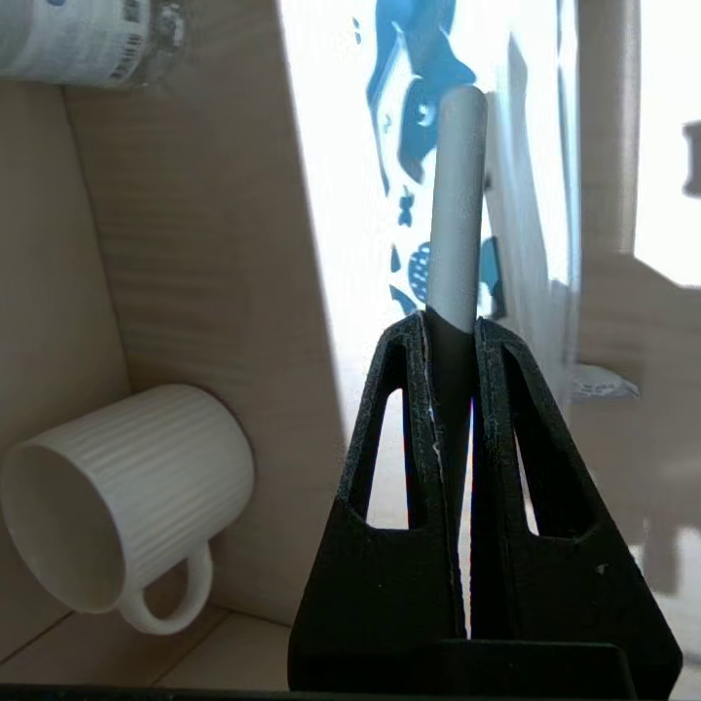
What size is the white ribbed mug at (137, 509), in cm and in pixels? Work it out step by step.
Real size ≈ 12.4 cm
Edges: (96, 411), (186, 625)
Apparent size = √((186 − 96)² + (625 − 411)²) = 232 px
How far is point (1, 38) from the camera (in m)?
0.23
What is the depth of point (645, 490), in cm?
26.5
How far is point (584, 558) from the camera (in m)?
0.08
